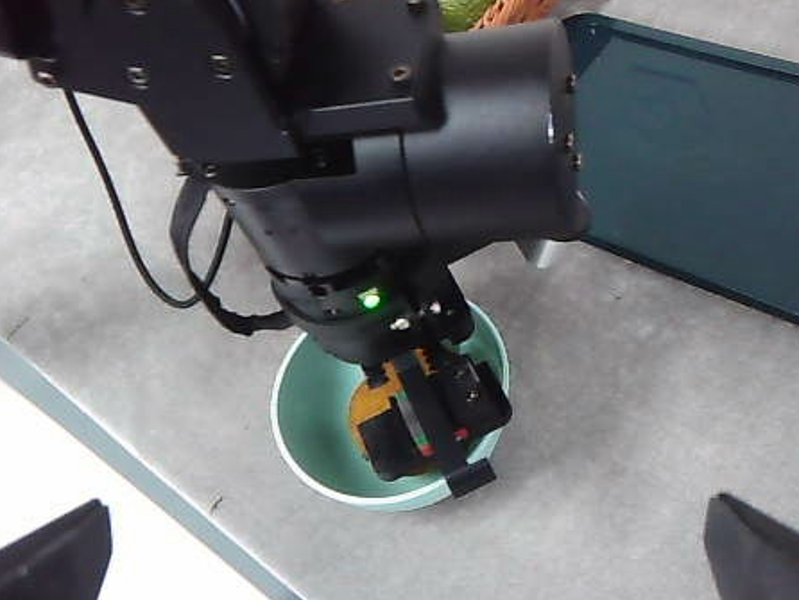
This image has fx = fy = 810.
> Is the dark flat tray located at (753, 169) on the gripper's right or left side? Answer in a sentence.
Measured against the claw, the dark flat tray located at (753, 169) lies right.
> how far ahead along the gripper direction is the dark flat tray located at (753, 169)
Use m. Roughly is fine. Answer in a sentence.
The gripper's remaining advance to be level with the dark flat tray located at (753, 169) is 0.36 m.
